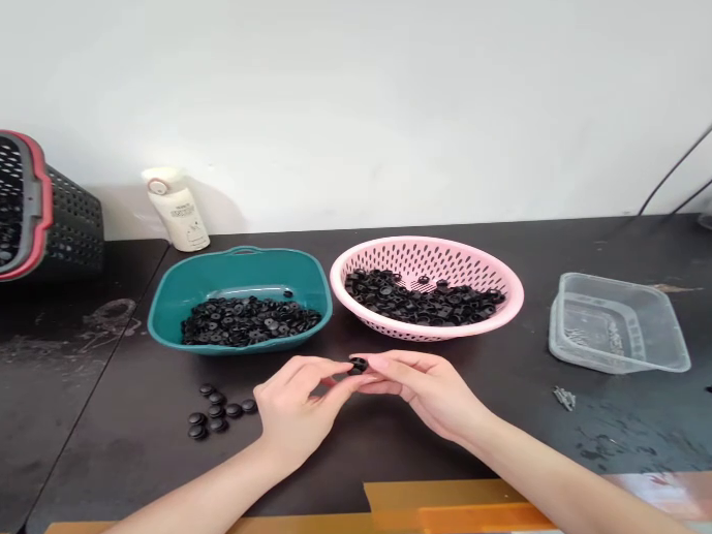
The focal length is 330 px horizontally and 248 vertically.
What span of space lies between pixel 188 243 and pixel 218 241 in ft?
0.216

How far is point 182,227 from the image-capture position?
21.22 inches

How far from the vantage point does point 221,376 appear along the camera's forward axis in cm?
37.3

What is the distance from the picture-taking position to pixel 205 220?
2.002 ft

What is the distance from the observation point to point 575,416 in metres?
0.371

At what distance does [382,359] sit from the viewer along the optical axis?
0.914 ft

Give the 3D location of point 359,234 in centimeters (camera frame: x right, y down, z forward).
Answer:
(0.2, -8.1, 68.2)

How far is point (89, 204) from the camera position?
1.601ft

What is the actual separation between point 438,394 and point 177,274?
1.217 feet

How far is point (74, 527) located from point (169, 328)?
0.249m

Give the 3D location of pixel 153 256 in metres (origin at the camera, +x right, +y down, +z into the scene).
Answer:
(-0.383, -0.026, 0.573)

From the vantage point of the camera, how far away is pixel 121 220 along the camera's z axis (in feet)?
1.855

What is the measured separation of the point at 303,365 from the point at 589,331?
0.421 metres

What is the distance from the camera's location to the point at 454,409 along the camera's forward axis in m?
0.264

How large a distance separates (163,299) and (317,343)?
0.238 meters

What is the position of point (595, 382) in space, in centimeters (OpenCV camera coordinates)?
(27.6, 18.4, 41.3)

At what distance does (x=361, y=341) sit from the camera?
0.483 m

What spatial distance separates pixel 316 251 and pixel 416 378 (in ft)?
1.530
